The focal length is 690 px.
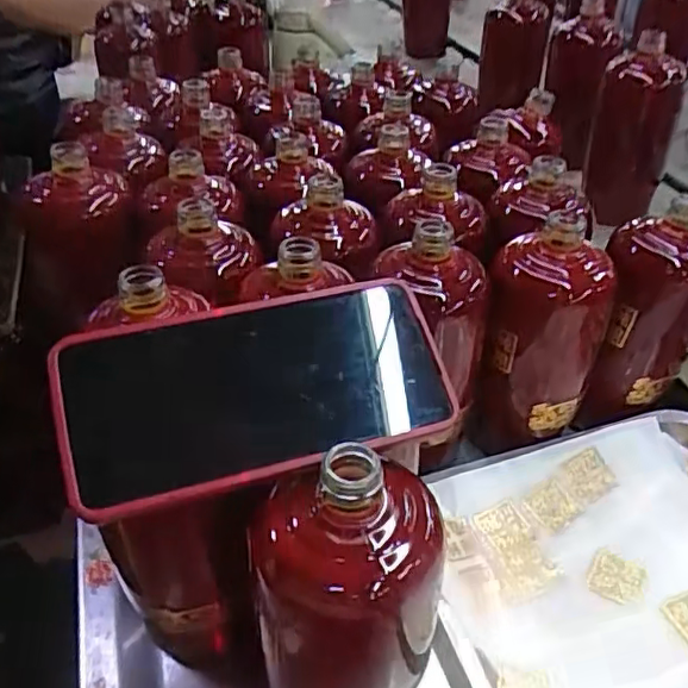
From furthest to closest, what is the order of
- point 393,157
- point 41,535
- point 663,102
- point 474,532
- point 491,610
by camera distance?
1. point 41,535
2. point 663,102
3. point 393,157
4. point 474,532
5. point 491,610

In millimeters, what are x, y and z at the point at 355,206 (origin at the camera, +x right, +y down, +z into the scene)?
(9, -105, 524)

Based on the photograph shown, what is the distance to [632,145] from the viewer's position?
2.487 feet

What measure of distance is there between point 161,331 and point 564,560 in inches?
12.11

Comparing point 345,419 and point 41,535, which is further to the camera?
point 41,535

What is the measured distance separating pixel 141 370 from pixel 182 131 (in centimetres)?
39.5

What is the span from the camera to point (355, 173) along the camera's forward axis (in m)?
0.611

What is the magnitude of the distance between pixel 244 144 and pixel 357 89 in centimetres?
19.9

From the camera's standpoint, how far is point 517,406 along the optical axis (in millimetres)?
519

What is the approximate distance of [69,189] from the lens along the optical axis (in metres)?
0.519

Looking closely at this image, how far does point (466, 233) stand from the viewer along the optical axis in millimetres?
516

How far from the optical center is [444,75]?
75.4 centimetres

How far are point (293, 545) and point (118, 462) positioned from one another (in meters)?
0.098

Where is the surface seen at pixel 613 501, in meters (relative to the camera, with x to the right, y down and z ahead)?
(0.191, 0.112, 0.487)

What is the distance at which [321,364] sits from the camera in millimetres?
310

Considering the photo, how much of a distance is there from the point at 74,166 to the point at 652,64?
57.0 cm

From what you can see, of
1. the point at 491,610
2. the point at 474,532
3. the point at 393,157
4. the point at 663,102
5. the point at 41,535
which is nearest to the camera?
the point at 491,610

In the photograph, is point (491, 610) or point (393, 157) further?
point (393, 157)

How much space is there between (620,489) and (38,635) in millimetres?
1072

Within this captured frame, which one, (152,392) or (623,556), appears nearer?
(152,392)

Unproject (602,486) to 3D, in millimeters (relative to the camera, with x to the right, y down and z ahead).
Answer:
(187, 103, 496)

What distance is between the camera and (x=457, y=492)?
1.575ft

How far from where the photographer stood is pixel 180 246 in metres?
0.460
